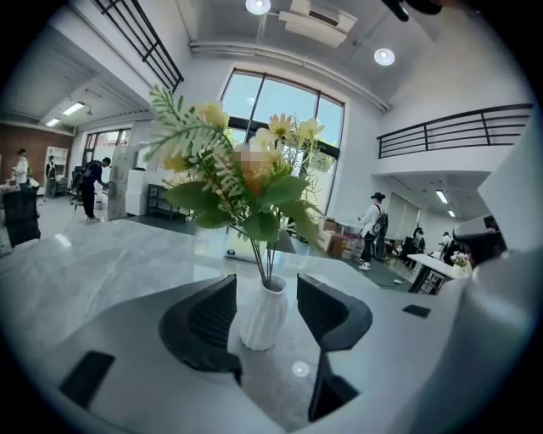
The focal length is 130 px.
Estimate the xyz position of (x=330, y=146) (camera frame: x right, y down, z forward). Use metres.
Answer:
(1.718, -1.963, 3.248)

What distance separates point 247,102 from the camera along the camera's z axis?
2.757 meters

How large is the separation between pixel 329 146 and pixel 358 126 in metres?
1.262

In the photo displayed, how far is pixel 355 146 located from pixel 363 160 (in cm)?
49.6

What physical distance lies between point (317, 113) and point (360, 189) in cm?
260.4

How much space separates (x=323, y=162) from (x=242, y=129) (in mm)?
2385

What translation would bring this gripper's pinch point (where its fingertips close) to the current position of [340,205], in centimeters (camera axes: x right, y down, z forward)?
(195.2, -29.4, 322.4)

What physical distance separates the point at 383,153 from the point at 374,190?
126.5 cm

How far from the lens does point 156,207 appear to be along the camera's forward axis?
2461 millimetres

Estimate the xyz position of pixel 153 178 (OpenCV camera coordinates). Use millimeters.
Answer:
(-2779, -846, 2341)

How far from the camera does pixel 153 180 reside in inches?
92.13

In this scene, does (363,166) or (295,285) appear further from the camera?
(363,166)

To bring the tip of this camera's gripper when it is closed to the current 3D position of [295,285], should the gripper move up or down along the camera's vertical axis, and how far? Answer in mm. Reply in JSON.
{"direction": "down", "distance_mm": 149}

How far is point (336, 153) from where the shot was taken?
10.860ft

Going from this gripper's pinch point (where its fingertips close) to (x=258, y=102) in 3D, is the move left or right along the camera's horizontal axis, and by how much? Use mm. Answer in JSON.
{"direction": "left", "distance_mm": 344}

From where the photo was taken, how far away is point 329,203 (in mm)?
3537

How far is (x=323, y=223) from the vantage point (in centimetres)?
297.1

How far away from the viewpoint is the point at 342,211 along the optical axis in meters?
3.368

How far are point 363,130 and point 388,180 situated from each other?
1867 millimetres

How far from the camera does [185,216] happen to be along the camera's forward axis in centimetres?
272.6

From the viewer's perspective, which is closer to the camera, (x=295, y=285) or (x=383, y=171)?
(x=295, y=285)

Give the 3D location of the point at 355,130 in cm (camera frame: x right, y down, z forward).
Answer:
(256.4, -251.4, 304.1)

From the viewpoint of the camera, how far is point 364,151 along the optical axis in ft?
10.406

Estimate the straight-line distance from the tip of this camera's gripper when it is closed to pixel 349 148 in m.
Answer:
4.225

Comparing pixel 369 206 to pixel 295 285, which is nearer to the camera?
pixel 295 285
